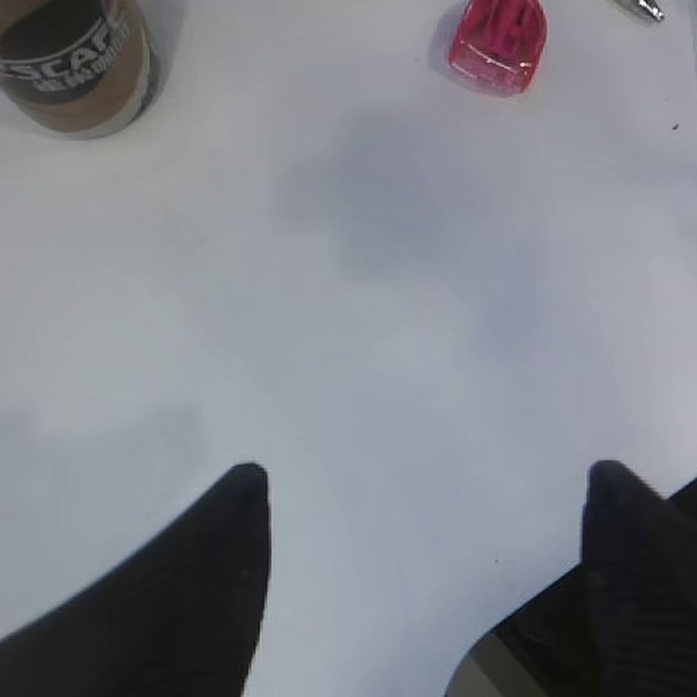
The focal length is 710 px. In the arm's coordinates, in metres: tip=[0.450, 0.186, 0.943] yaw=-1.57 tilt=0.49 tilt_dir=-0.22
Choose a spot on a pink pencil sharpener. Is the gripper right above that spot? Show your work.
Pink pencil sharpener: pixel (498, 42)
Where the gripper would land: (373, 448)
Offset right in the picture ≈ 0.049 m
Offset up in the picture ≈ 0.167 m
Picture right, in the arm's axes = (cos(yaw), sin(yaw)) = (cos(-1.57), sin(-1.57)) = (0.001, -1.000)
Picture up, in the arm's axes = (-sin(yaw), cos(yaw)) = (1.000, 0.001)
Move = offset right · picture right + offset up · picture up = 0.049 · (0.001, -1.000) + 0.167 · (1.000, 0.001) = (0.167, -0.049) m
New position = tip + move = (0.450, 0.186) + (0.167, -0.049) = (0.617, 0.137) m
Distance to move = √(0.167² + (-0.049)²) = 0.174 m
Lined up (within 0.02 m)? 0.174 ≥ 0.02, so no
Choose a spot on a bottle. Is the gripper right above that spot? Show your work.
Bottle: pixel (76, 61)
Where the gripper would land: (373, 448)
Offset right in the picture ≈ -0.101 m
Offset up in the picture ≈ 0.127 m
Picture right, in the arm's axes = (cos(yaw), sin(yaw)) = (cos(-1.57), sin(-1.57)) = (0.001, -1.000)
Picture up, in the arm's axes = (-sin(yaw), cos(yaw)) = (1.000, 0.001)
Move = offset right · picture right + offset up · picture up = -0.101 · (0.001, -1.000) + 0.127 · (1.000, 0.001) = (0.127, 0.101) m
New position = tip + move = (0.450, 0.186) + (0.127, 0.101) = (0.577, 0.287) m
Distance to move = √(0.127² + 0.101²) = 0.162 m
Lined up (within 0.02 m)? 0.162 ≥ 0.02, so no
